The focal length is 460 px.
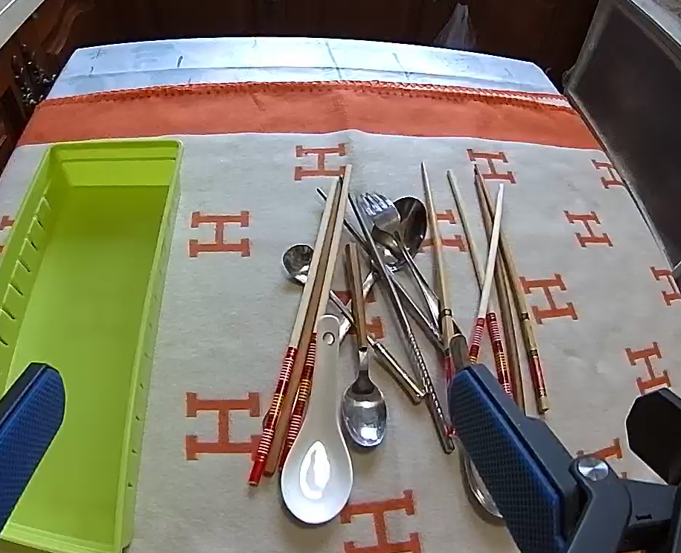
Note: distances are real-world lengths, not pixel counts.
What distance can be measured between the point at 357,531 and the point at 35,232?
306 mm

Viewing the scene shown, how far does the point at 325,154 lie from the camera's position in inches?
15.93

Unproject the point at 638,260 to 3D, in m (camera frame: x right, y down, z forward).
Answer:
(0.307, -0.008, 0.395)

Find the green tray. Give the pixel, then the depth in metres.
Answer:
[75,330], 0.274 metres

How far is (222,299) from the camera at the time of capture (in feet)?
1.017

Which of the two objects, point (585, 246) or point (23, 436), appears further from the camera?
point (585, 246)

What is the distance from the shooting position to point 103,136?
0.382m

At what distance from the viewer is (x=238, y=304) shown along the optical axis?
0.310 meters

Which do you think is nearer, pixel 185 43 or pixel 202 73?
pixel 202 73

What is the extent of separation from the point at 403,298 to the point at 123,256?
210 millimetres

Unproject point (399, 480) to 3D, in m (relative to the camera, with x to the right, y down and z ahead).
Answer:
(0.040, 0.124, 0.260)

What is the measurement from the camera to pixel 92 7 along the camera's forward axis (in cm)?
64.0

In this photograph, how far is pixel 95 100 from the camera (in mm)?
411

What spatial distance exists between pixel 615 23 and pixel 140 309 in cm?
106.2

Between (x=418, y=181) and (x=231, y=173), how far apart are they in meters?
0.167

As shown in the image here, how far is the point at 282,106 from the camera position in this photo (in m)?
0.437

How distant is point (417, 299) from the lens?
33.5cm

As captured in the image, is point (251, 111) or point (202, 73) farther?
point (202, 73)
